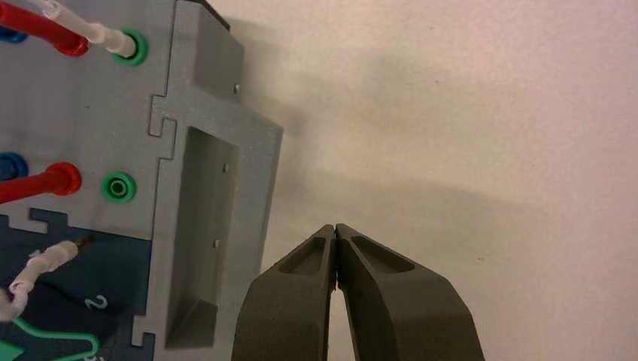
Q: Does the spot at (x=336, y=104) fall at a range of less than 100 millimetres from the camera? (Y/N)
A: N
Q: Work out whether the spot at (x=202, y=242) or the spot at (x=235, y=129) is the more distant one.
A: the spot at (x=202, y=242)
Q: camera to the spot at (x=347, y=259) distance pls
(in mm)
A: 112 millimetres
Q: Let me know the depth of the spot at (x=549, y=207). (in mm)
A: 228 millimetres
Q: Tell me if the spot at (x=41, y=82) is beyond 300 millimetres from the camera. (Y/N)
A: N
Q: Does the spot at (x=565, y=310) lie beyond 520 millimetres of the camera? (Y/N)
A: N
